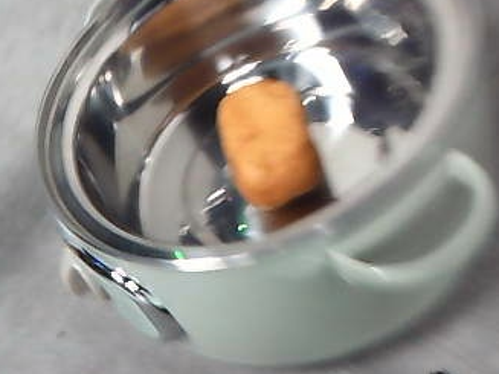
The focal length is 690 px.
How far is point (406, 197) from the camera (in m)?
0.293
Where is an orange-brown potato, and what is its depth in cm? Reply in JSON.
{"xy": [272, 156], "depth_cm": 37.1}
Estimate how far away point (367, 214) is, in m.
0.290
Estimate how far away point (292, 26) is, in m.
0.423
